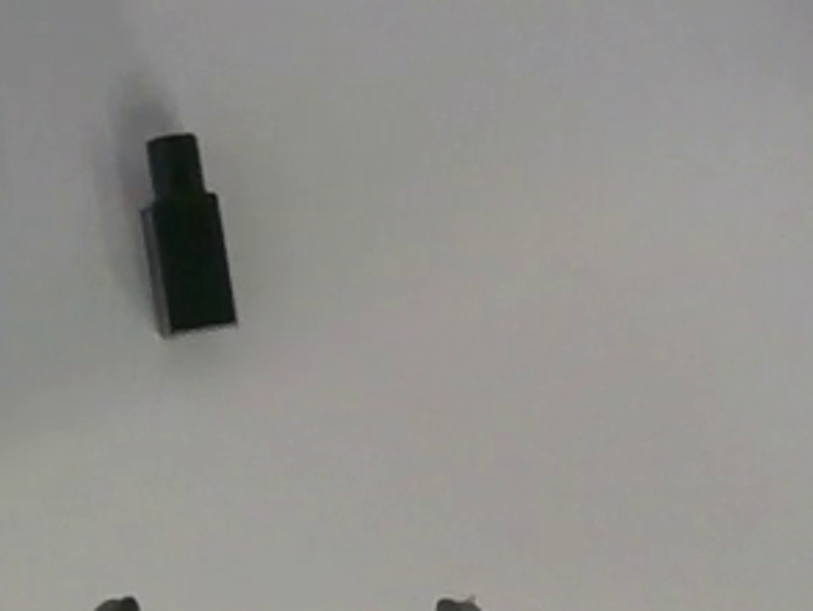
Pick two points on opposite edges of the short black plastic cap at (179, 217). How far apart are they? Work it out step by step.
Actual span ≈ 3.4 cm
Edges: (165, 134), (198, 330)
Span in the image = √((198 − 165)² + (330 − 134)²) = 199 px
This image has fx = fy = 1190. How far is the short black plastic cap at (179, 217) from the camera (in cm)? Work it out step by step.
Distance from the camera = focal length × actual span ÷ span in the image = 1190 × 3.4 ÷ 199 = 20.3 cm
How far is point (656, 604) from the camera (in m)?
0.249
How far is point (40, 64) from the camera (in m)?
0.202
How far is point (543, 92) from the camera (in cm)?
23.0
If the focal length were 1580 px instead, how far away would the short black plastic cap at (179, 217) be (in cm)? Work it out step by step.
Distance from the camera = focal length × actual span ÷ span in the image = 1580 × 3.4 ÷ 199 = 27.0 cm
